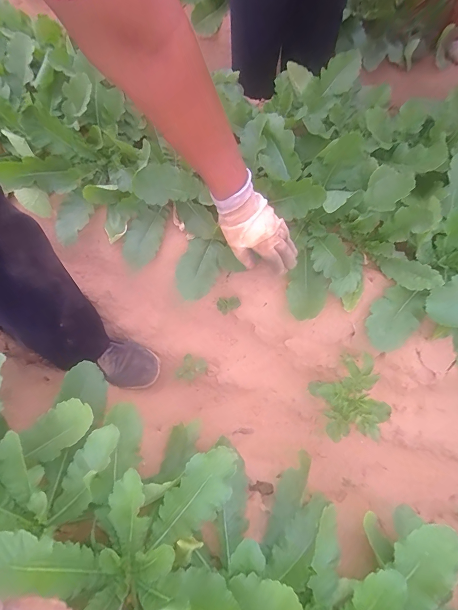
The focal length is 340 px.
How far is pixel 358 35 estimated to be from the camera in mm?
922

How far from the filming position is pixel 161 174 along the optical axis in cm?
62.1

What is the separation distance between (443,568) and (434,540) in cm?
3.2

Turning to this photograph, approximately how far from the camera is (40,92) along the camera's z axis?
2.347ft

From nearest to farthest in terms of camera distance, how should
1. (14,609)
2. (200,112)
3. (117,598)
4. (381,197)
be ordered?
(14,609) < (200,112) < (117,598) < (381,197)

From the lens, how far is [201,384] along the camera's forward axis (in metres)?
0.757

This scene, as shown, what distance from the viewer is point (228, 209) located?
47.5 centimetres

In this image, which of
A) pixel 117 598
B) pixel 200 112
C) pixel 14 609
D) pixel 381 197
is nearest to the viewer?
pixel 14 609

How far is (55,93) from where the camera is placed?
720mm

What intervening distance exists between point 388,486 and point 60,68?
1049 mm

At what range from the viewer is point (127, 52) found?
0.286 m

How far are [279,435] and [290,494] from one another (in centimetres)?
19.2

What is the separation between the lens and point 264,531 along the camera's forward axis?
53.0cm

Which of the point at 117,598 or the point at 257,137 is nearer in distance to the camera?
the point at 117,598

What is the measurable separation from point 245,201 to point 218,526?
0.482 m

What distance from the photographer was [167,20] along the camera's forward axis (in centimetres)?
27.6

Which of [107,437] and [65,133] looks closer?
[107,437]

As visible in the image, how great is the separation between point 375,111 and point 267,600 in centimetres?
81.9

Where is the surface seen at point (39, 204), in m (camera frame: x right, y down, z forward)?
(-0.381, -0.202, 0.673)

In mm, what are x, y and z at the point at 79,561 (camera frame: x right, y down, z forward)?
(-193, 332, 434)

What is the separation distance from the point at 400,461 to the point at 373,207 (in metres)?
0.507

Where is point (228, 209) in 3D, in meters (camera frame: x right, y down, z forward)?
(-0.001, -0.136, 0.476)

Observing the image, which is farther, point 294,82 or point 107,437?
point 294,82
